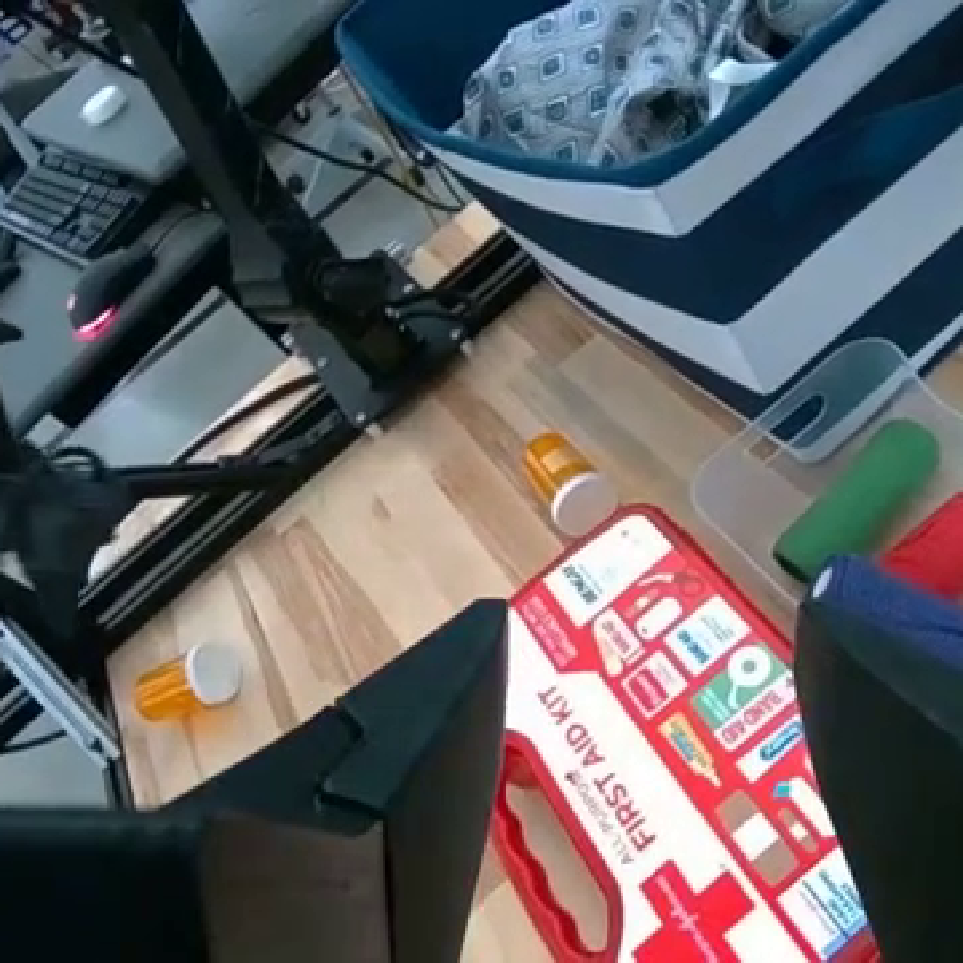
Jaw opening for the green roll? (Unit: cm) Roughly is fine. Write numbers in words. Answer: four centimetres
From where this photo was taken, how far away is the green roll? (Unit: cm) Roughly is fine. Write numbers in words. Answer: forty-seven centimetres
